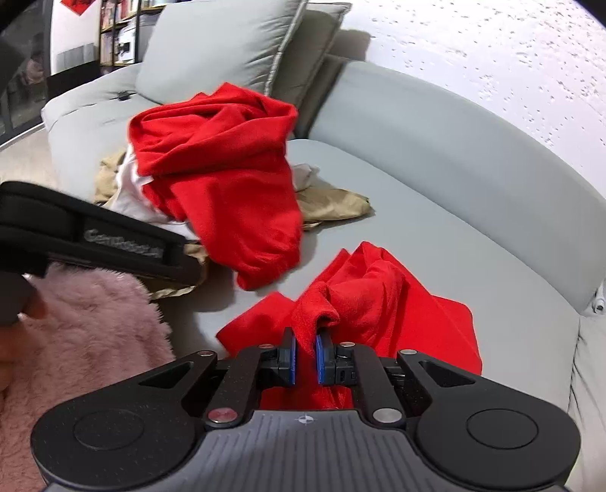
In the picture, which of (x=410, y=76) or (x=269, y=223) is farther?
(x=410, y=76)

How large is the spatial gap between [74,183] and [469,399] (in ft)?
2.237

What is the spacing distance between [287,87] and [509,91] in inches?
23.40

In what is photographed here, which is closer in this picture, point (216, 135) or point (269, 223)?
point (216, 135)

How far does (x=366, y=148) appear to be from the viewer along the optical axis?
2.159 feet

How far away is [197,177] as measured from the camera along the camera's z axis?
0.244 meters

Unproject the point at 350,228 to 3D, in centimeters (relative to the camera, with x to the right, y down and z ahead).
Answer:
(6.1, -5.2, 40.8)

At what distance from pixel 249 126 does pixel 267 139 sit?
0.084 ft

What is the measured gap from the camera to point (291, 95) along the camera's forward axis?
0.672 m

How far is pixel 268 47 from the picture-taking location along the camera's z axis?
528 millimetres

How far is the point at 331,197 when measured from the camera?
43.0cm

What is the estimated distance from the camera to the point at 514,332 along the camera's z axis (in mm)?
320

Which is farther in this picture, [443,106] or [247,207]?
[443,106]

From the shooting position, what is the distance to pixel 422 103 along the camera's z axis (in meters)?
0.556

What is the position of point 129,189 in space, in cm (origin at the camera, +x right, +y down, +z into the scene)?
(-17.9, -7.5, 23.5)

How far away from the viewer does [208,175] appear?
9.88 inches

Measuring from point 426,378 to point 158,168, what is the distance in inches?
10.24
